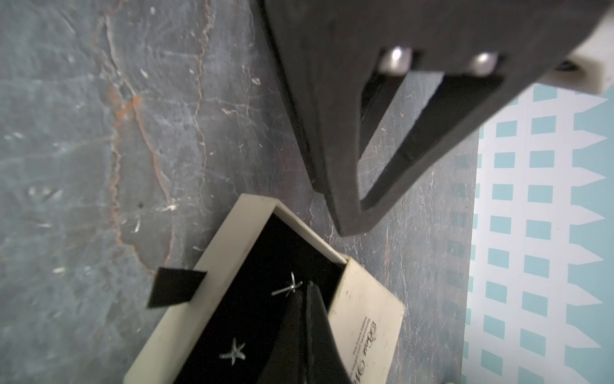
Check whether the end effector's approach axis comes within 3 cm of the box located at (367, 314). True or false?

False.

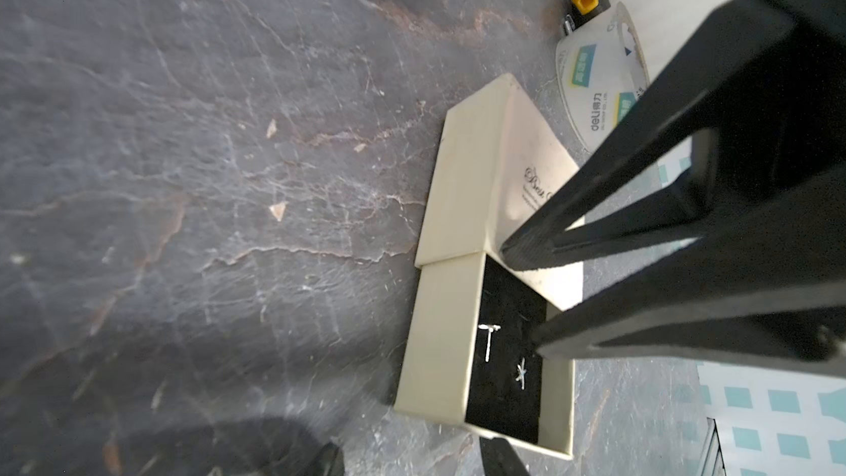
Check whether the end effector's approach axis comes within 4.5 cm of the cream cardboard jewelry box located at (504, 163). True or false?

False.

